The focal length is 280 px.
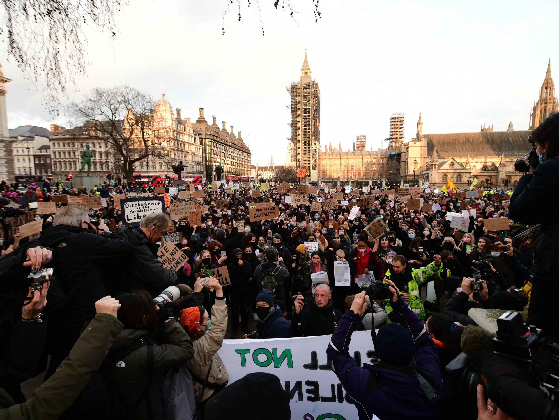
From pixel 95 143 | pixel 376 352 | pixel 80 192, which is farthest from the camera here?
pixel 95 143

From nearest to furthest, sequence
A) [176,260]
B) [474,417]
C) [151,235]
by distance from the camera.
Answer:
[474,417], [151,235], [176,260]

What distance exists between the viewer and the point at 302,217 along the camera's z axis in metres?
9.84

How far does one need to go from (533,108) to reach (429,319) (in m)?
106

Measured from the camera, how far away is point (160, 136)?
43188 mm

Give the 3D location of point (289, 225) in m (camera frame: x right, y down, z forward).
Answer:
(0.30, 0.47, 8.70)

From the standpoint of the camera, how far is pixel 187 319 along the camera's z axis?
91.6 inches

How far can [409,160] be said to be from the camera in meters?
70.4

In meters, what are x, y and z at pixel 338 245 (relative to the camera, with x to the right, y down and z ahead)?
(1.15, 0.68, 5.50)

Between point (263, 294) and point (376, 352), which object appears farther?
point (263, 294)

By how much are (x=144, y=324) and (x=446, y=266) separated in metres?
4.06

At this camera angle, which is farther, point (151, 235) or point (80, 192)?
point (80, 192)

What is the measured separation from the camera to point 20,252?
1970mm

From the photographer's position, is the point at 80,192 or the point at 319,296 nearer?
the point at 319,296

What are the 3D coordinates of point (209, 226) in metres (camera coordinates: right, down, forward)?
(-2.20, 0.52, 8.82)

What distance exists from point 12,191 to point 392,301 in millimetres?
17601

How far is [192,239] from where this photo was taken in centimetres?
737

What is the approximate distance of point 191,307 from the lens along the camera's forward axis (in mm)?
2367

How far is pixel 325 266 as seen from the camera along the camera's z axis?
5.45m

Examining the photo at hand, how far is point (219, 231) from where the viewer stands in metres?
6.55

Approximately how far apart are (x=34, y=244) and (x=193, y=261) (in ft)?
13.1

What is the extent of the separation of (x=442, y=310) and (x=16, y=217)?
23.3 feet

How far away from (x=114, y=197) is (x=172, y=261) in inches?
284
